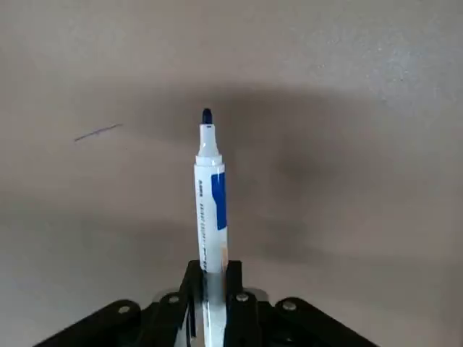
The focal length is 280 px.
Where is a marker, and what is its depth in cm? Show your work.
Location: (210, 168)
Opposite edges: (197, 228), (226, 227)
Apparent size = √((226 − 197)² + (228 − 227)²) = 29 px
Physical size ≈ 1.4 cm
Distance from the camera = focal length × physical size / apparent size = 280 × 1.4 / 29 = 13.5 cm
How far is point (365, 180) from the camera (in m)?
0.16
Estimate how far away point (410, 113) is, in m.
0.15
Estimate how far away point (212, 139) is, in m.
0.13
